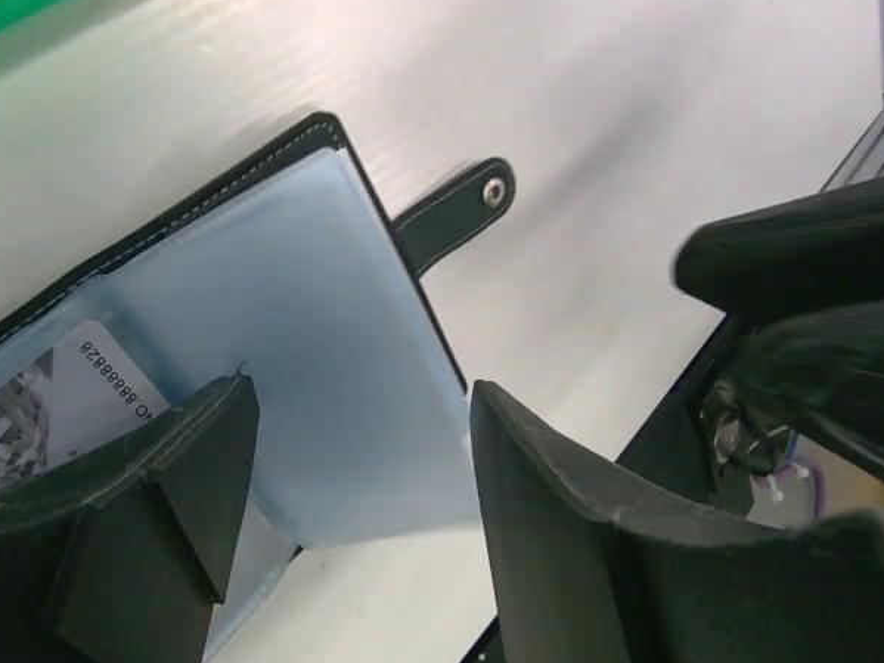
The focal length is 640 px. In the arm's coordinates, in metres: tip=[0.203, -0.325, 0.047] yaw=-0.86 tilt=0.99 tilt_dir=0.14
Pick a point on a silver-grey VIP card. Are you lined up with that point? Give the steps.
Silver-grey VIP card: pixel (78, 399)
Spot straight below the gripper: (338, 384)
Offset right in the image ≈ -0.054 m
Offset up in the image ≈ -0.001 m
Image right, in the arm's axes = (cos(yaw), sin(yaw)) = (cos(-0.86), sin(-0.86)) = (0.652, -0.758)
Image up, in the arm's axes = (-sin(yaw), cos(yaw)) = (0.758, 0.652)
Move = offset right × image right + offset up × image up = -0.054 × (0.652, -0.758) + (-0.001) × (0.758, 0.652) = (-0.036, 0.040) m
Target = tip + move = (0.203, -0.325) + (-0.036, 0.040) = (0.167, -0.285) m
Length of the move = √((-0.036)² + 0.040²) = 0.054 m
Lined up (within 0.02 m)? 0.054 ≥ 0.02, so no
